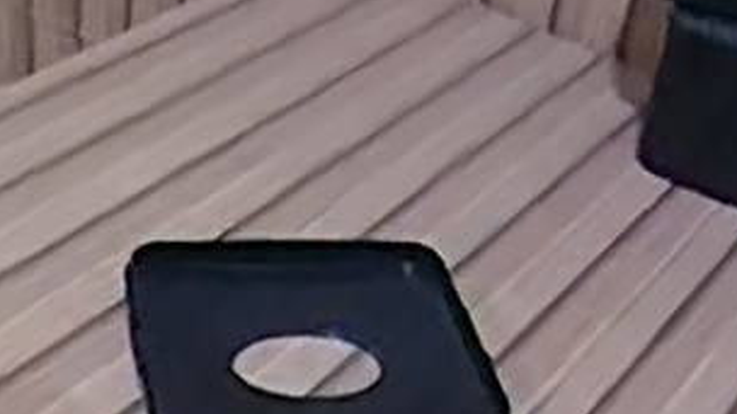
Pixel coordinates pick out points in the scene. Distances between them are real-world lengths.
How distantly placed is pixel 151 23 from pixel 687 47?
1.359ft

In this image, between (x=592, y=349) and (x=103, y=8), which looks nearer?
(x=592, y=349)

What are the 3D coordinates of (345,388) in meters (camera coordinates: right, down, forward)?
(-0.008, 0.067, 0.574)

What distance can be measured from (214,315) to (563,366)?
139 millimetres

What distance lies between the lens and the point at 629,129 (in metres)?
0.75

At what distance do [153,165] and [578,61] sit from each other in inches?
12.90

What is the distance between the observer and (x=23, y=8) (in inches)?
43.07

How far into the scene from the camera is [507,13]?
0.88 meters

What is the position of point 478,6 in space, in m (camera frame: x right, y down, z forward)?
(0.062, -0.114, 0.890)

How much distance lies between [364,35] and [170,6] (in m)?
0.14

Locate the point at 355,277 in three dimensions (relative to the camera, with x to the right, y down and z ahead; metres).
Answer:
(-0.005, 0.027, 0.604)

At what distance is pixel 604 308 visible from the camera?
26.23 inches

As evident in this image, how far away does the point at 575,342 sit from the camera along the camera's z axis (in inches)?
25.06

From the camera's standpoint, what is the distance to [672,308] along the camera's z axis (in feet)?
2.24

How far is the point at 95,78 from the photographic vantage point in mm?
1040

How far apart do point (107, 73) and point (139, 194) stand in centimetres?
9.0

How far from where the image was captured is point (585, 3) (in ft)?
2.86

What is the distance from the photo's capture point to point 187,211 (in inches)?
42.22

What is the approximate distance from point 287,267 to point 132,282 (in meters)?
0.06
